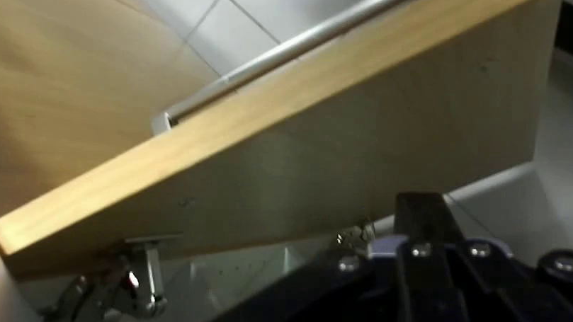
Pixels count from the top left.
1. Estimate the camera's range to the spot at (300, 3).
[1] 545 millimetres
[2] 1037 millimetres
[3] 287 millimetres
[2] 1037 millimetres
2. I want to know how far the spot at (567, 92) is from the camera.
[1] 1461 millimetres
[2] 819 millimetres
[2] 819 millimetres
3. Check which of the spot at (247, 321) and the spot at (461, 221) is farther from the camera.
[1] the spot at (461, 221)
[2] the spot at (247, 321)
[1] the spot at (461, 221)
